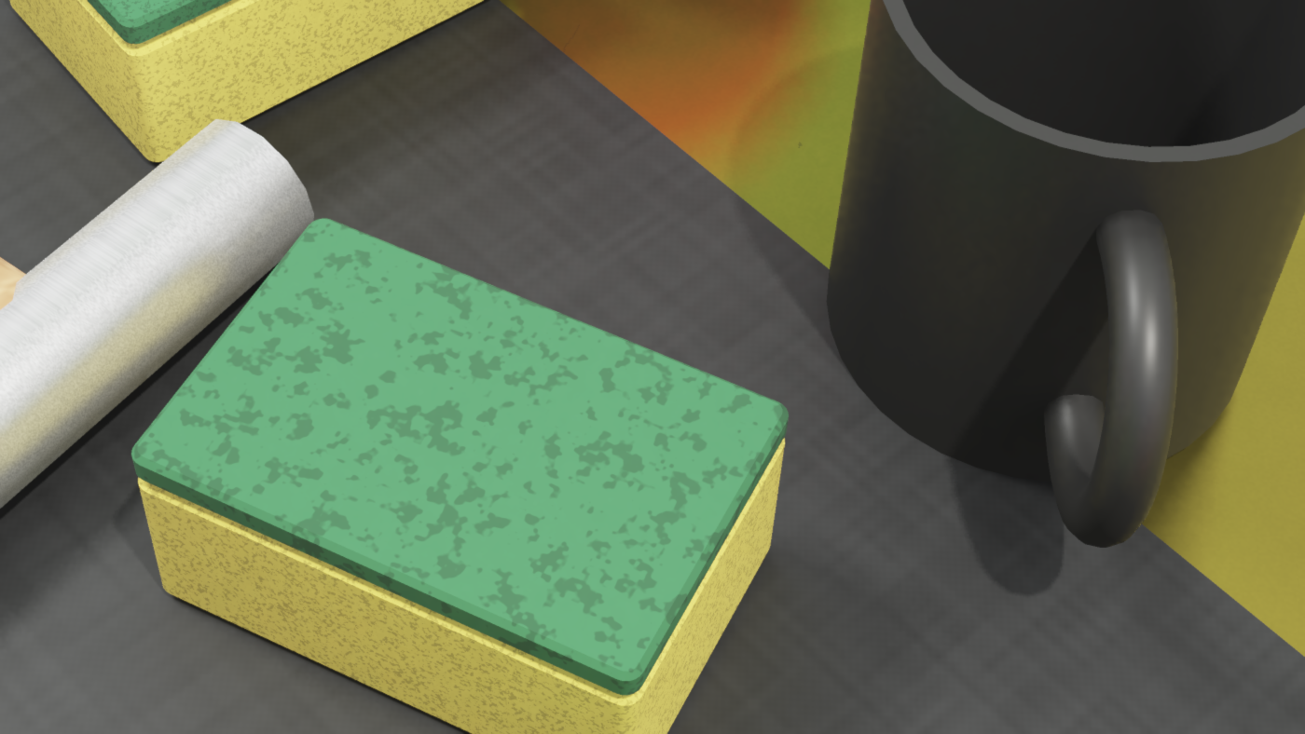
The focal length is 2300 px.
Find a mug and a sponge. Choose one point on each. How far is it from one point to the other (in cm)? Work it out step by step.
Mug: pixel (1053, 217), depth ≈ 34.6 cm
Sponge: pixel (461, 494), depth ≈ 34.4 cm
Offset in the image plane ≈ 9.8 cm
Depth offset = 34.6 - 34.4 = 0.2 cm
Total distance = sqrt(offset in the image plane^2 + depth offset^2) = sqrt(9.8^2 + 0.2^2) = 9.8 cm
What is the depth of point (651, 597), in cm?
33.4
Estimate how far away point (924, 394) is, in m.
0.392
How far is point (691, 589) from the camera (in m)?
0.336
